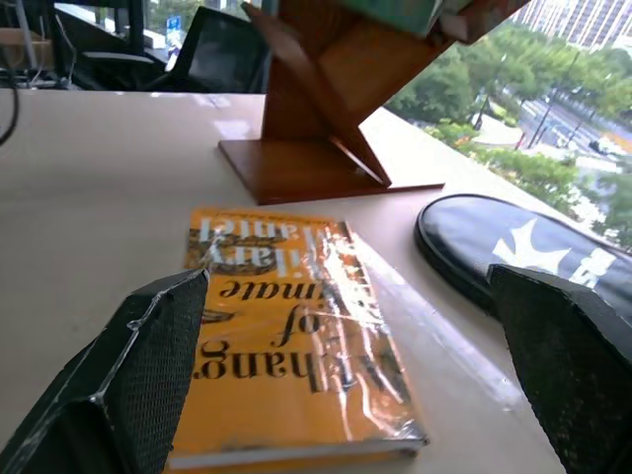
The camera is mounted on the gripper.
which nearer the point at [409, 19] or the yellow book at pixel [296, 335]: the yellow book at pixel [296, 335]
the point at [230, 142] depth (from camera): 526 millimetres
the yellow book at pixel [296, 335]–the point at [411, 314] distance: 129 millimetres
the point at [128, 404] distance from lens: 63 millimetres
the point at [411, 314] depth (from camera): 324 millimetres
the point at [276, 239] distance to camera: 311 millimetres
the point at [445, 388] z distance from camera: 263 millimetres
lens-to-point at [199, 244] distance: 286 millimetres
